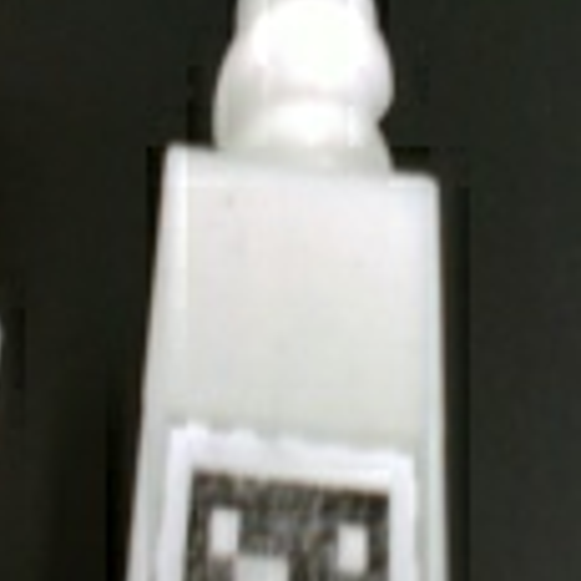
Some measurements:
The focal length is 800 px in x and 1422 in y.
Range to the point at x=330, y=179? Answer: around 9.0 cm
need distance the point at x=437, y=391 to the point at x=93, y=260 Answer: around 6.0 cm
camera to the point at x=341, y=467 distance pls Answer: around 7.7 cm
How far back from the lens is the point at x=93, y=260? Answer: around 12.1 cm
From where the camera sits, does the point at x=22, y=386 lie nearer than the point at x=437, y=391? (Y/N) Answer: N
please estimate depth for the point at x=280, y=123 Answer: around 9.9 cm
